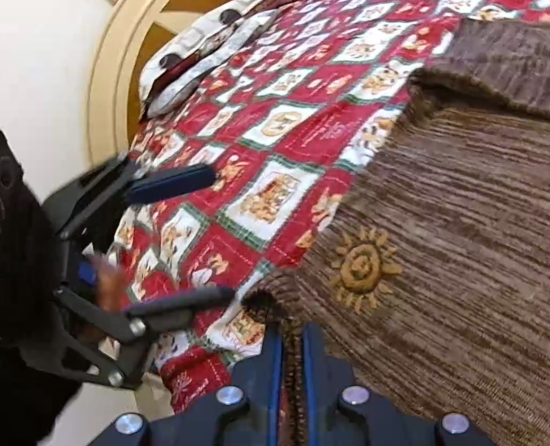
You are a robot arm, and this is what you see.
### What is the depth value of pixel (447,304) (centimetres)?
14.7 cm.

### From the camera, how far is pixel (332,192) (centimetres)?
26.0 cm.

### How far back from the lens is the headboard @ (171,21) (centimetres)?
112.5 cm.

### So how far away from us is the brown sweater @ (510,259) in this picture (centimetres)?
13.6 cm.

### Any idea how far the brown sweater @ (510,259) is from pixel (529,366) (centimetres)?
5.8 cm.

### how far between the headboard @ (171,21) and the red patchwork quilt @ (298,143)
Give it in centimetres.
119.4 cm.

### Estimate the distance between the camera and the red patchwork quilt @ (298,143). Give it in centimetres.
33.8 cm.

### how far behind pixel (520,387), depth-wise, is pixel (249,145) (centimetres)?
29.5 cm.

